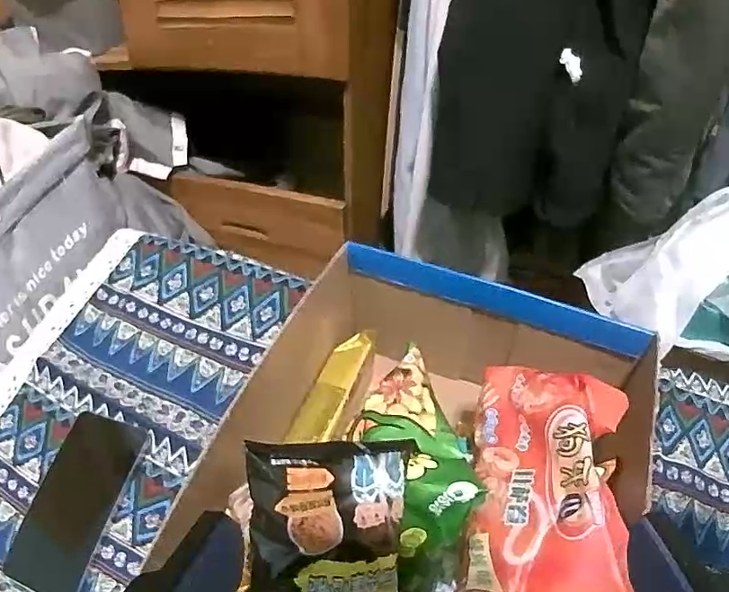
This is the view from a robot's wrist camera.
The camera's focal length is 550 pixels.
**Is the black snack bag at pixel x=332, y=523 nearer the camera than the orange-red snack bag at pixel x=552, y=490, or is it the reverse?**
the black snack bag

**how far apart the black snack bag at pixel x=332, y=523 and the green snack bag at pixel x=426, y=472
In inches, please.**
2.5 inches

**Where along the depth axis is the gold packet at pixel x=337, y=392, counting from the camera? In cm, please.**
38.0 centimetres

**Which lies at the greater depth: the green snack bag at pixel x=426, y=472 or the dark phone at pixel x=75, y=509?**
the dark phone

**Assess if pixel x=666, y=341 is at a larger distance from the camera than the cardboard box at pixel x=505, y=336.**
yes

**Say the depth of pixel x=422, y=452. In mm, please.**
275 millimetres

